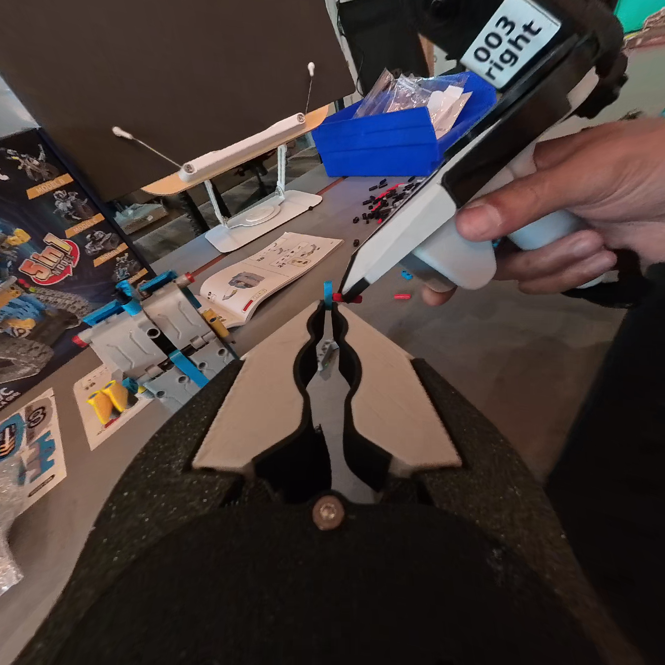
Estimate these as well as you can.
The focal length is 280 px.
Question: What's the range from the camera to pixel (477, 269)?
Answer: Around 0.143 meters.

Question: Give me the range from the camera to pixel (292, 64).
Answer: Around 0.428 meters.

Question: In terms of distance from the camera, does pixel (465, 157) exceed pixel (629, 280)?
Answer: No.

Question: Please give distance of pixel (477, 269) from pixel (629, 280).
Answer: Around 0.098 meters.

Question: Estimate, in the real 3D scene, the distance from pixel (465, 157) to pixel (363, 22).
Answer: Around 1.785 meters.

Question: Could you figure out which of pixel (650, 344) and pixel (363, 22) is farther away?
Answer: Pixel (363, 22).

